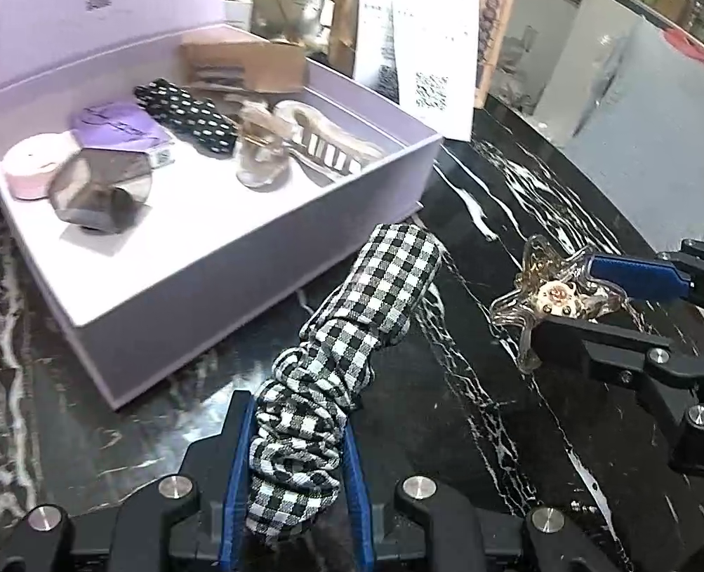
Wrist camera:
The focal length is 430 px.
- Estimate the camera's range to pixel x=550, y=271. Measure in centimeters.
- 16.3 centimeters
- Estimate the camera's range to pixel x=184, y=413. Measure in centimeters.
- 16.2 centimeters
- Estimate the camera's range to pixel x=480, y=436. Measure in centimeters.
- 18.9 centimeters
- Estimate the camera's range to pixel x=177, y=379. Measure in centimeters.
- 17.1 centimeters
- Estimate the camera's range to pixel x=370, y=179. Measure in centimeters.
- 20.3 centimeters
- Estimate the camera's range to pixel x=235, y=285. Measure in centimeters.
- 16.9 centimeters
